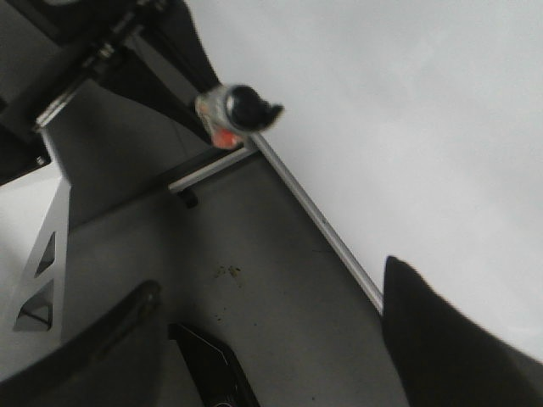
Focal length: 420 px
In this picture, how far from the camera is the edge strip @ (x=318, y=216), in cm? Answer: Depth: 52.2 cm.
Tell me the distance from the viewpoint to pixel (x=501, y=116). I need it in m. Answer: That's 0.342 m.
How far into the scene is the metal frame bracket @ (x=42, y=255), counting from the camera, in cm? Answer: That's 50.2 cm.
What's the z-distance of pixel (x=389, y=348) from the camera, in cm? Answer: Depth: 11.0 cm.
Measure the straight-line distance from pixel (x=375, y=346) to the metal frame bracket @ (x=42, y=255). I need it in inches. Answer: Best guess: 33.4 in.
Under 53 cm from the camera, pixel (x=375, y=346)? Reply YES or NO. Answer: NO
